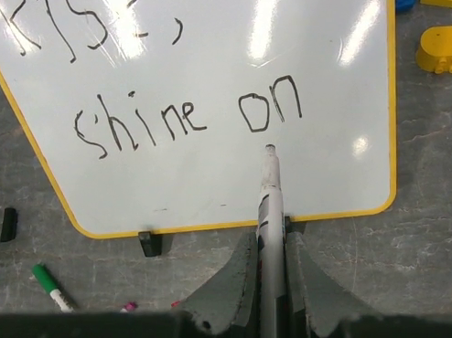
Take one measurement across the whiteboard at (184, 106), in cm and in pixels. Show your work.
True size: about 35.0 cm
Edges: (12, 106), (394, 106)
Apparent size = 394 - 12 = 382 px
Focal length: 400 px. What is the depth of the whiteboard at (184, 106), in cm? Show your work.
Depth = focal length * true size / apparent size = 400 * 35.0 / 382 = 36.6 cm
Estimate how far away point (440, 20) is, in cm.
47.6
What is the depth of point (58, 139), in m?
0.382
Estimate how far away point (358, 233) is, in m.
0.425
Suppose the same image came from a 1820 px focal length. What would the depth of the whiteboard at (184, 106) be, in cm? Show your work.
Depth = focal length * true size / apparent size = 1820 * 35.0 / 382 = 166.8 cm
